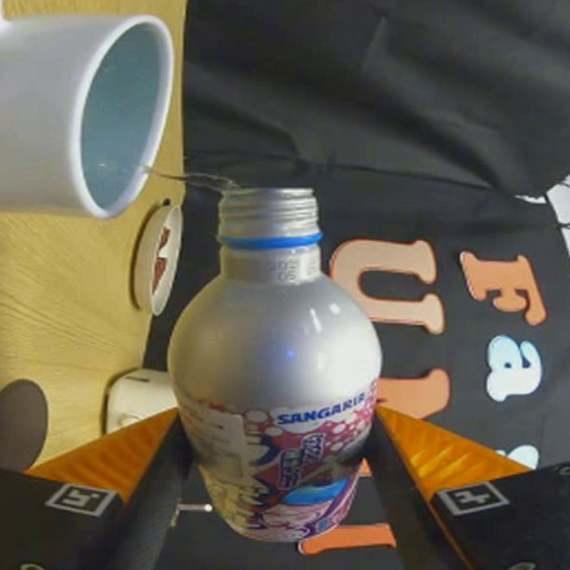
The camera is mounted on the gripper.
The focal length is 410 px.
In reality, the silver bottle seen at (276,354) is 6 centimeters wide.
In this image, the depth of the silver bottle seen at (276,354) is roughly 10 centimeters.
